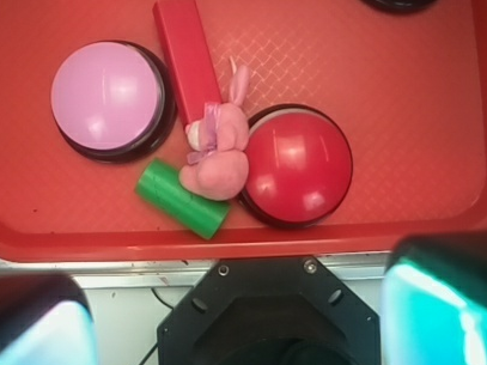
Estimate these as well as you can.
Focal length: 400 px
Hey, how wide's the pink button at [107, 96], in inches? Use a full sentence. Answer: For the pink button at [107, 96], the width is 3.0in.
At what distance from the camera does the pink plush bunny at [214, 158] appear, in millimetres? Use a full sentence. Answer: Seen from the camera, the pink plush bunny at [214, 158] lies at a depth of 228mm.
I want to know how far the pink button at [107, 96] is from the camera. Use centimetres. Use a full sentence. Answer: The pink button at [107, 96] has a depth from the camera of 25.1cm.
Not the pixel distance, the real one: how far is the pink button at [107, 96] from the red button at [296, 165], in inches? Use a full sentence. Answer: The direct distance between the pink button at [107, 96] and the red button at [296, 165] works out to 5.0in.
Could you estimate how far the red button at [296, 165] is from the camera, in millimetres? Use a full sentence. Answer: The range from the camera to the red button at [296, 165] is 251mm.
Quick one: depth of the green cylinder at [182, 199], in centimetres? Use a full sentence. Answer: From the lens, the green cylinder at [182, 199] is about 25.3cm away.
